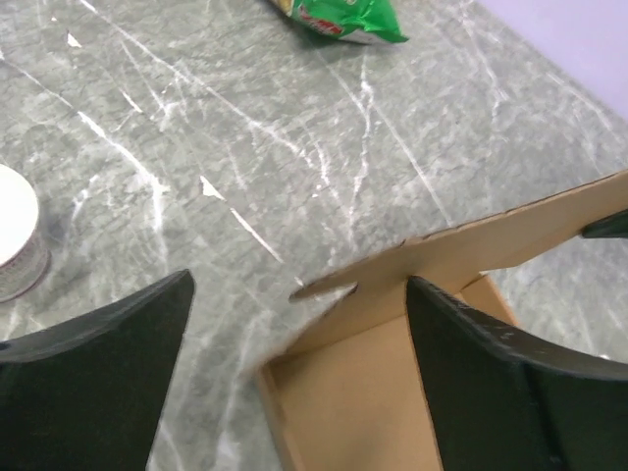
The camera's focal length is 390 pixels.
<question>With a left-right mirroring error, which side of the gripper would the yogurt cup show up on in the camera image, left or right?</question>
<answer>right</answer>
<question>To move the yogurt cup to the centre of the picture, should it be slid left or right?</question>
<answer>right</answer>
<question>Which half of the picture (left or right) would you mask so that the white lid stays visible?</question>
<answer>right</answer>
